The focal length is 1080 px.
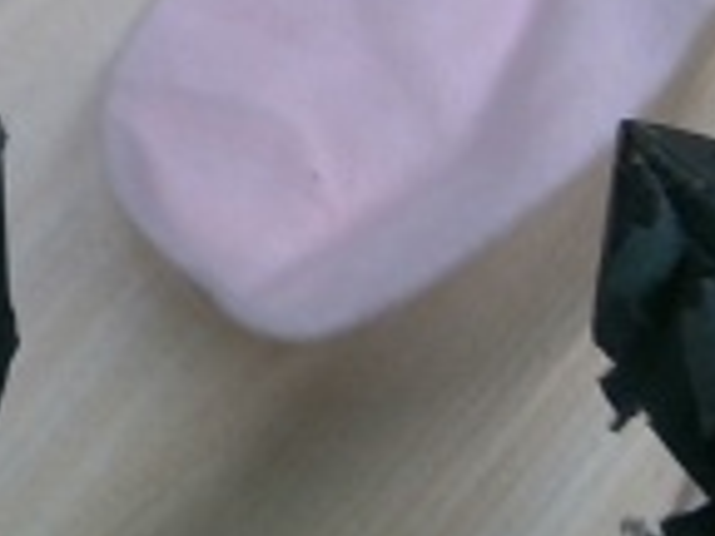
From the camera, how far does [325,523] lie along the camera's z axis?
15.6 centimetres

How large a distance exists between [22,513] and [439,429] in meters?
0.061

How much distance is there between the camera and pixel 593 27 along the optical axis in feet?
0.590

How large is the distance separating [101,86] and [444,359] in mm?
69

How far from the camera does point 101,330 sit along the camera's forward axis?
160mm

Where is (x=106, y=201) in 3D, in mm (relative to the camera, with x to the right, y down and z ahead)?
(-39, -10, 165)

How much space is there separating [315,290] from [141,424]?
0.106 ft

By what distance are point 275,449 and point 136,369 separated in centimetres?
2.3

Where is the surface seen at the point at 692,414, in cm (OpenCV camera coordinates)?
(2.6, 1.1, 9.2)

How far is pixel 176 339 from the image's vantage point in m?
0.160

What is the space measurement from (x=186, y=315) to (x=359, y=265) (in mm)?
27

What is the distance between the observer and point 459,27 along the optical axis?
0.178 m

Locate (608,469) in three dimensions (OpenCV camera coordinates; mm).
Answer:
(34, 28, 162)

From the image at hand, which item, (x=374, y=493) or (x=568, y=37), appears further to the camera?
(x=568, y=37)

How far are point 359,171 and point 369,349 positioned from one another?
2.8 cm

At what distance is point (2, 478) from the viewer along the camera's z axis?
15.3 centimetres

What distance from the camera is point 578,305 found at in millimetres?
168

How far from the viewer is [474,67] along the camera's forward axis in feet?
0.578

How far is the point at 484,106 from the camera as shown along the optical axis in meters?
0.175
